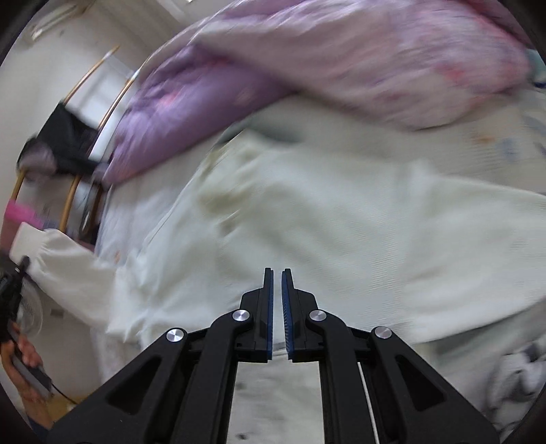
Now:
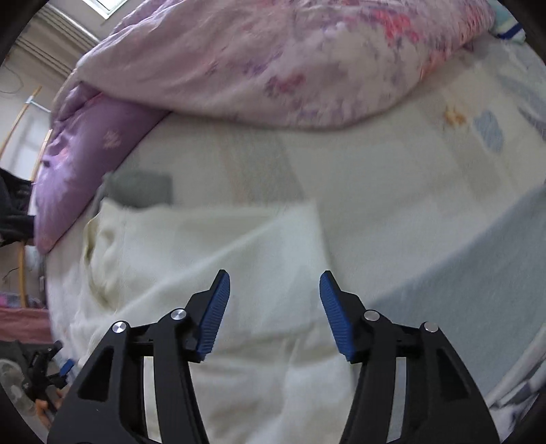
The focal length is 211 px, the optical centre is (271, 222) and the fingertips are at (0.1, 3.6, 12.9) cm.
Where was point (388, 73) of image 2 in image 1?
[448, 104]
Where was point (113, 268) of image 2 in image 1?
[249, 178]
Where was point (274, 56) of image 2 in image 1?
[384, 78]
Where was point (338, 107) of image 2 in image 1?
[417, 118]
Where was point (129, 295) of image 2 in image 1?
[261, 199]
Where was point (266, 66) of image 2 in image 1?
[379, 82]
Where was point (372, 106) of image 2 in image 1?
[435, 121]
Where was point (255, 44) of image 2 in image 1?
[373, 67]
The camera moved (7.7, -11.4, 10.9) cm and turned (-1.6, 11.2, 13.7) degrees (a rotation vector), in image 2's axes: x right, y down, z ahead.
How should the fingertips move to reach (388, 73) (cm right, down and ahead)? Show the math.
In image 1: (448, 104)
Lens distortion: too large to triangulate
Depth by eye ≈ 15.9 cm
Right of the camera ≈ 12.7 cm
Down from the camera ≈ -16.3 cm
Offset = (right, down, depth) − fingertips = (12.7, -16.3, 15.9) − (0.1, 3.6, 12.9) = (12.6, -19.9, 3.0) cm
Between the fingers? no
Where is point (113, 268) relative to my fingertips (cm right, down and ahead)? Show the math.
In image 1: (249, 178)
Lens distortion: too large to triangulate
Depth by eye ≈ 20.6 cm
Right of the camera ≈ -20.0 cm
Down from the camera ≈ 5.9 cm
Offset = (right, down, depth) − fingertips = (-20.0, 5.9, 20.6) − (0.1, 3.6, 12.9) = (-20.1, 2.3, 7.7) cm
Between the fingers? no
